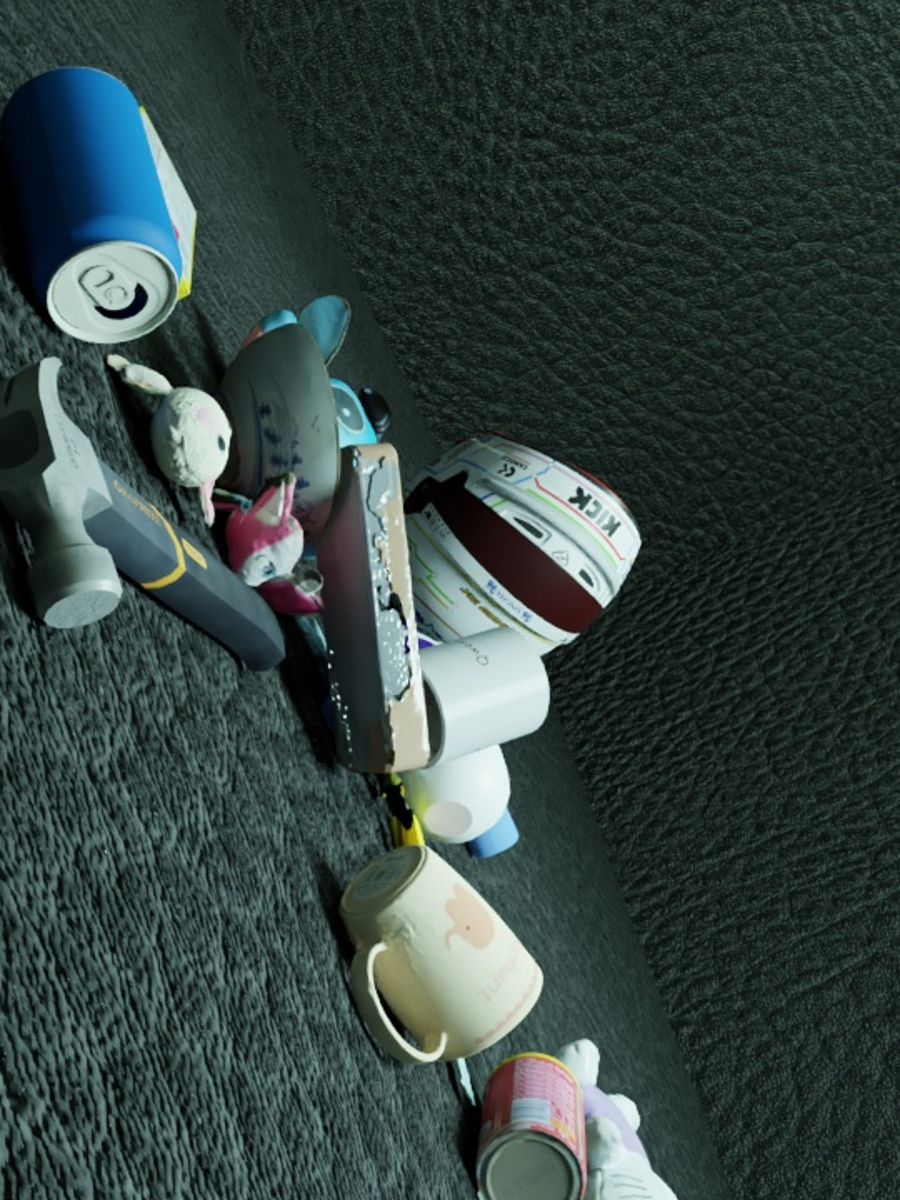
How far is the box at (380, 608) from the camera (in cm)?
103.8
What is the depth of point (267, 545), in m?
0.946
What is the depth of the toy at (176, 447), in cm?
90.3
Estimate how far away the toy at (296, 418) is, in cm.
117.8
